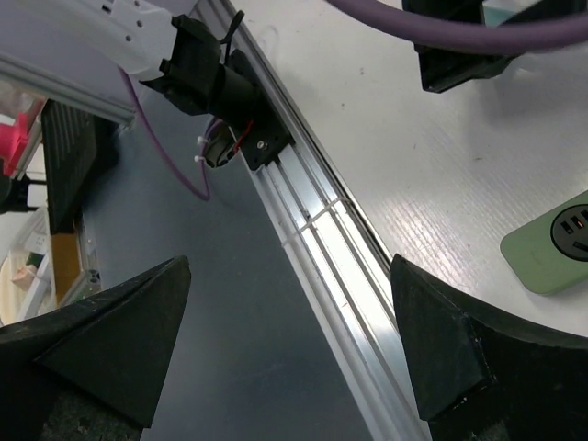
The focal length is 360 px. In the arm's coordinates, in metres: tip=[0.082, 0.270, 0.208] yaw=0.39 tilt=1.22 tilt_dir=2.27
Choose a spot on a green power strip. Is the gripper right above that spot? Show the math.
Green power strip: at (546, 252)
Going straight down, the gripper lands at: (451, 284)
Error right in the image ≈ 0.072 m
Error up in the image ≈ 0.017 m
Image right, in the arm's axes = (cos(yaw), sin(yaw)) = (cos(0.39), sin(0.39)) = (0.925, 0.380)
Image up, in the arm's axes = (-sin(yaw), cos(yaw)) = (-0.380, 0.925)
Move = error right × image right + error up × image up = 0.072 × (0.925, 0.380) + 0.017 × (-0.380, 0.925) = (0.060, 0.043) m
Target = tip + move = (0.082, 0.270) + (0.060, 0.043) = (0.142, 0.313) m
Distance to move = √(0.060² + 0.043²) = 0.074 m
Lined up (within 0.02 m)? 0.074 ≥ 0.02, so no
